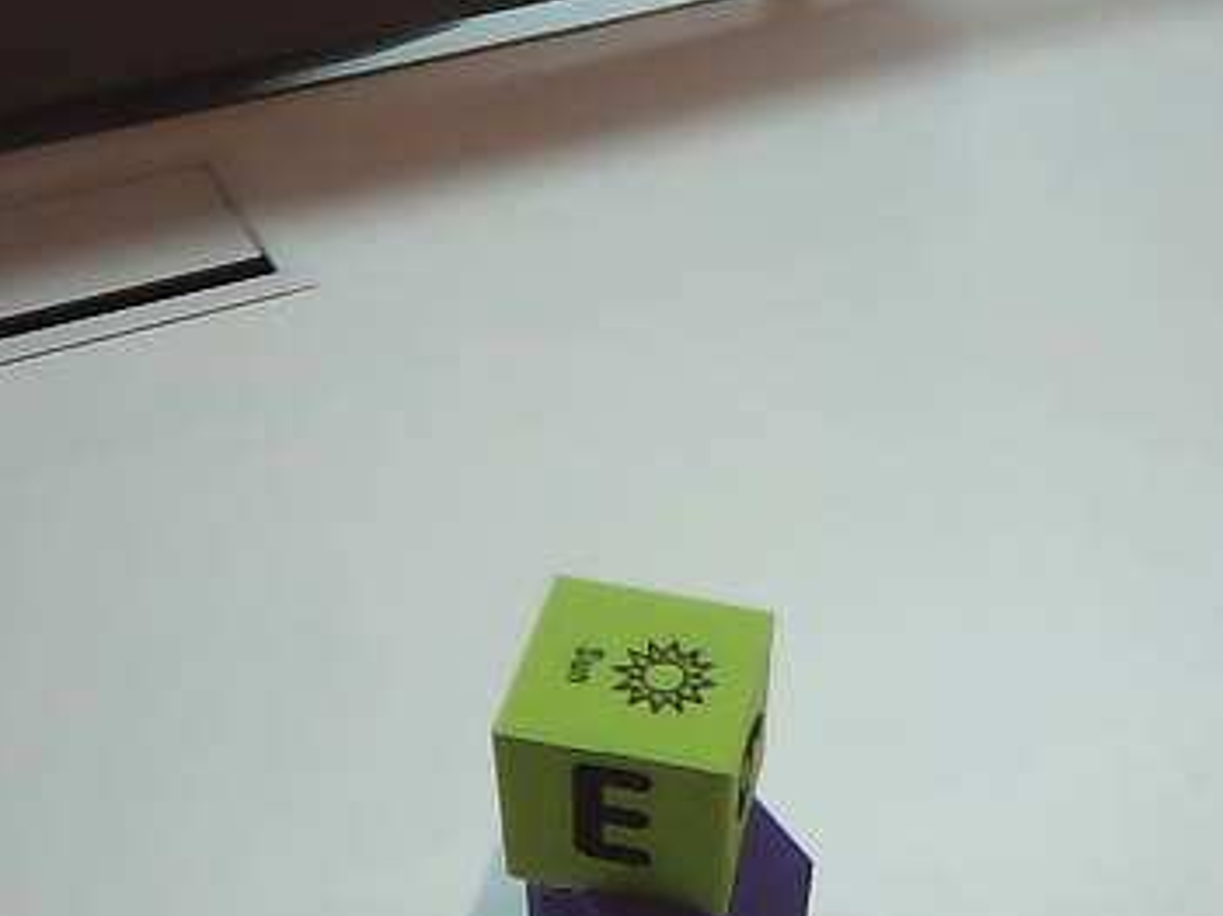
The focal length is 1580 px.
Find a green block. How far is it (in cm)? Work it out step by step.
Pixel: (628, 740)
Edge pixels: (602, 890), (655, 592)
Apparent size = √((655 - 602)² + (890 - 592)²) = 303 px
Actual size ≈ 6.8 cm
Distance from the camera = focal length × actual size / apparent size = 1580 × 6.8 / 303 = 35.5 cm
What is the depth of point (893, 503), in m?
0.535
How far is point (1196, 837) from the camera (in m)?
0.437
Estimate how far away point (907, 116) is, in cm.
72.4
